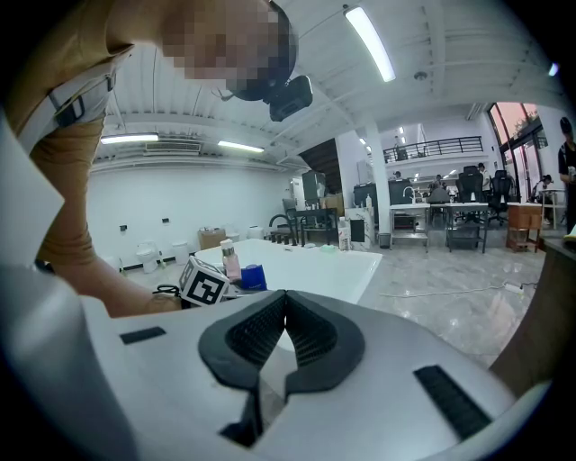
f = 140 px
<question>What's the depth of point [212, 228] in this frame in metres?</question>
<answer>3.60 m</answer>
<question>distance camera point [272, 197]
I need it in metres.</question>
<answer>5.00 m</answer>
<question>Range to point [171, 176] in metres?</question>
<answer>2.91 m</answer>
